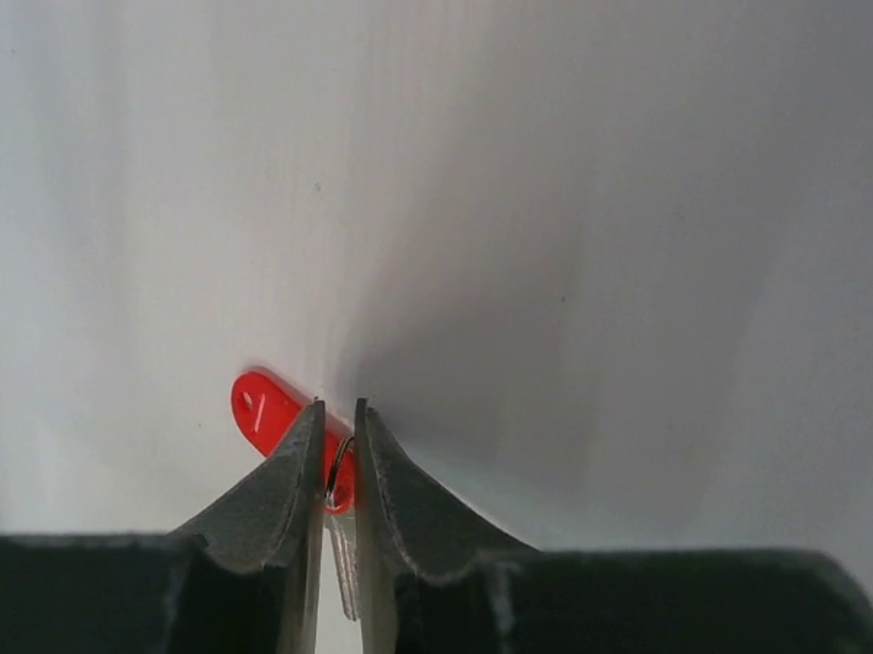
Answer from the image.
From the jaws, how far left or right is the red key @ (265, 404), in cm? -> 2.0 cm to the left
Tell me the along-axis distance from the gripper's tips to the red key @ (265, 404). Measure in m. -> 0.014 m
